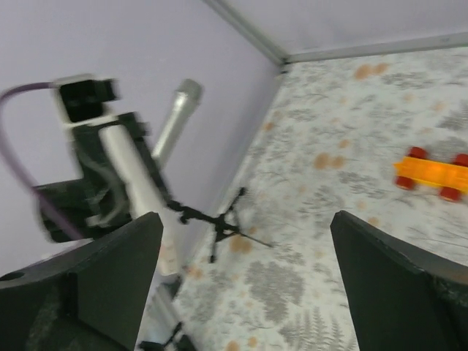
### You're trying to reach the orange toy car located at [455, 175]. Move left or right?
Right

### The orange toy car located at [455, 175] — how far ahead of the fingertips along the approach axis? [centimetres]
18.5 cm

